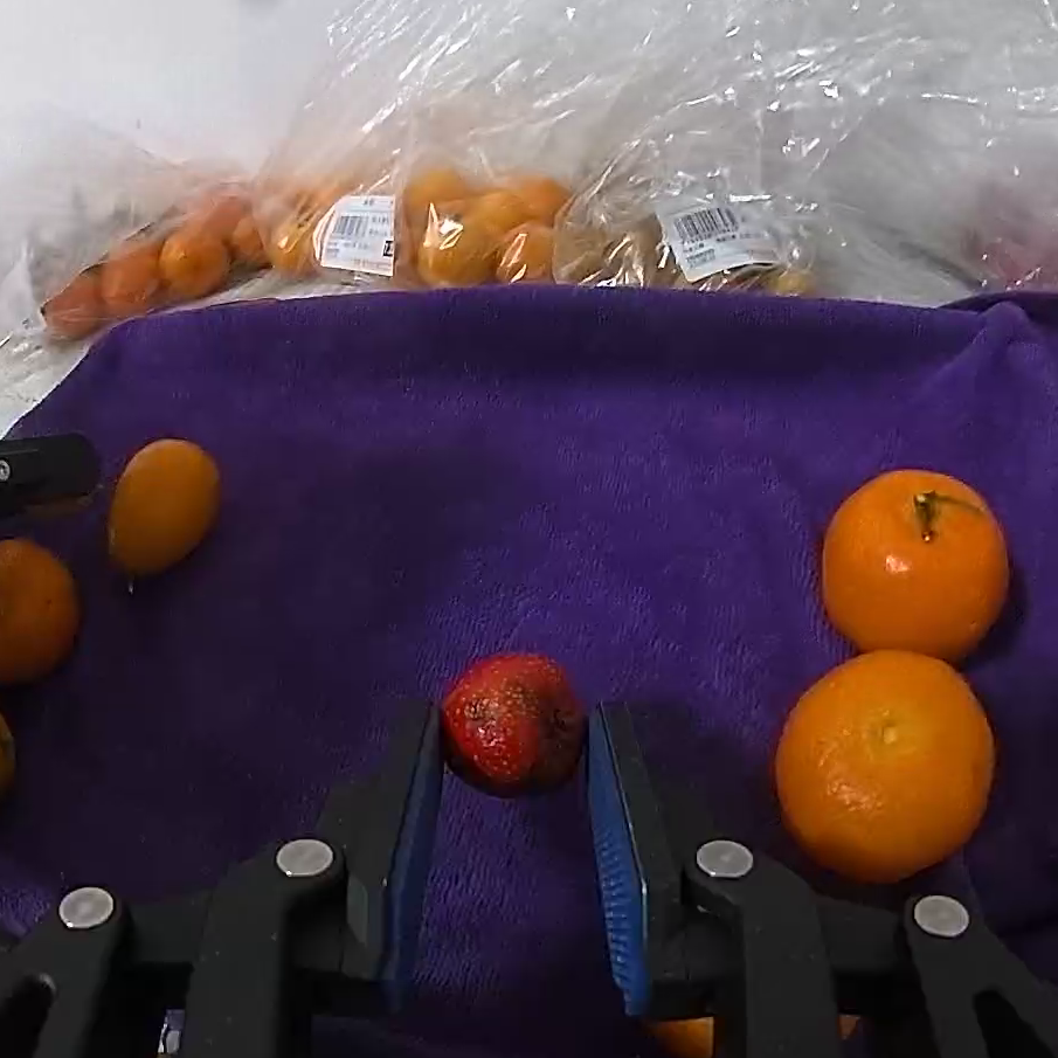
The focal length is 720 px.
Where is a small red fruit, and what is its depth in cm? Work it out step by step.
Location: (510, 713)
Edges: (513, 654), (513, 794)
Apparent size = 794 - 654 = 140 px
Physical size ≈ 2.3 cm
Depth = focal length × physical size / apparent size = 720 × 2.3 / 140 = 11.8 cm
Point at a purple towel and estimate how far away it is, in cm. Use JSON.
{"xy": [607, 481], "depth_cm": 19.6}
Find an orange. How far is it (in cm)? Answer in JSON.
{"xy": [912, 571], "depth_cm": 12.3}
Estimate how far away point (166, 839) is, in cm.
13.7
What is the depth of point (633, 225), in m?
0.25
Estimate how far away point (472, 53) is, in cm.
26.8
